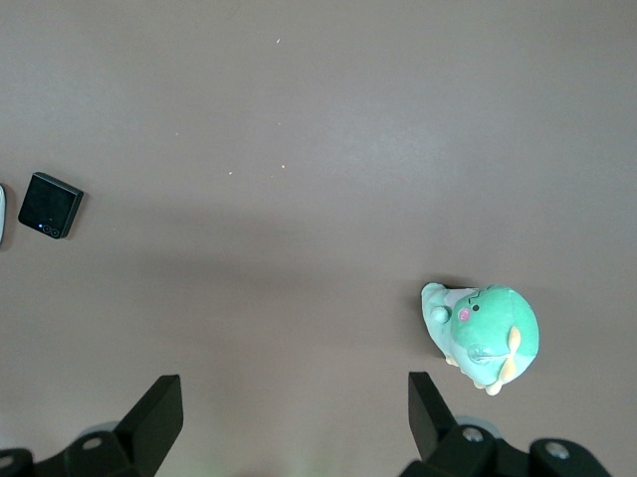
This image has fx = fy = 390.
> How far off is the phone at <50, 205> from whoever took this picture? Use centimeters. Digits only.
58.3
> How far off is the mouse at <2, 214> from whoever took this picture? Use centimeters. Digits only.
59.1
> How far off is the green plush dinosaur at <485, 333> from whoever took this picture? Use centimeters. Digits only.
45.5
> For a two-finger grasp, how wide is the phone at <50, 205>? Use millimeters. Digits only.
77
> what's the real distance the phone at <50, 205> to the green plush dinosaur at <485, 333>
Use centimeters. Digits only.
64.3
